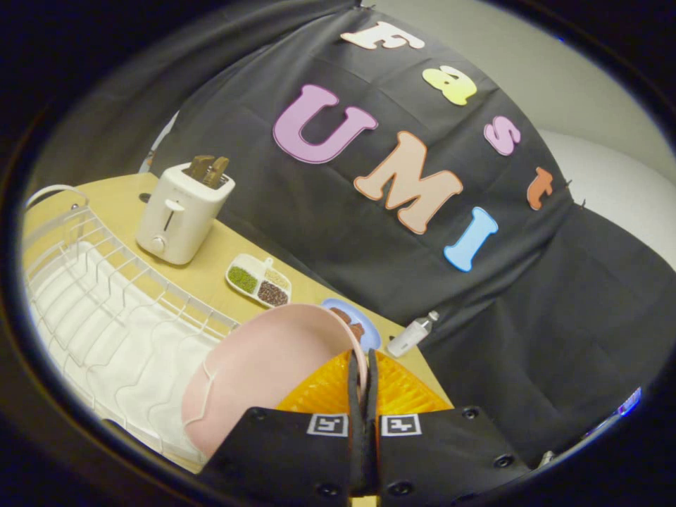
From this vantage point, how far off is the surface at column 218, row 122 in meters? 0.646
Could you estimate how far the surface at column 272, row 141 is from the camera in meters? 0.707
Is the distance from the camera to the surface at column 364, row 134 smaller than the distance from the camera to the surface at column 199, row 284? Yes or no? no
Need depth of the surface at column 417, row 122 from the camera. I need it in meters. 0.724
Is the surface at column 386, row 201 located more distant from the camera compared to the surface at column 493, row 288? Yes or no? no
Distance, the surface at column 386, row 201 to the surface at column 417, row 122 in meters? 0.402
